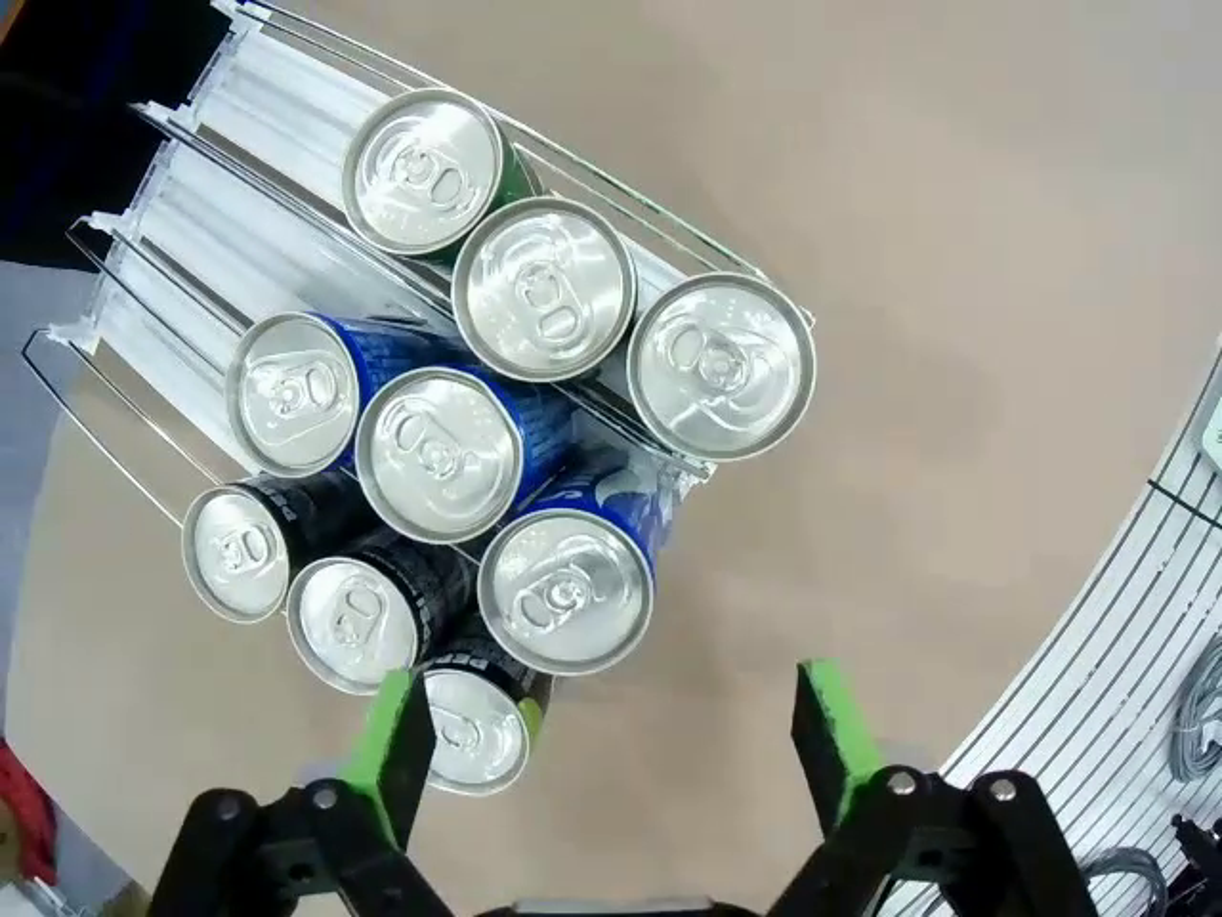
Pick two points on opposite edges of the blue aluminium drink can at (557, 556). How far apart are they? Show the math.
True size ≈ 4.7 cm
Edges: (493, 542), (653, 578)
Size in the image = sqrt((653 - 493)^2 + (578 - 542)^2) = 164 px
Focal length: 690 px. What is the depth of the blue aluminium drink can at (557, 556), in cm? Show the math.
Depth = focal length * true size / size in the image = 690 * 4.7 / 164 = 19.8 cm
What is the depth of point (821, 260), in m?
0.310
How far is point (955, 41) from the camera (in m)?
0.284
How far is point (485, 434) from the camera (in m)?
0.193
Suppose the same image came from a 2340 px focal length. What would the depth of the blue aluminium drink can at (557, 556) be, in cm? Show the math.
Depth = focal length * true size / size in the image = 2340 * 4.7 / 164 = 67.1 cm
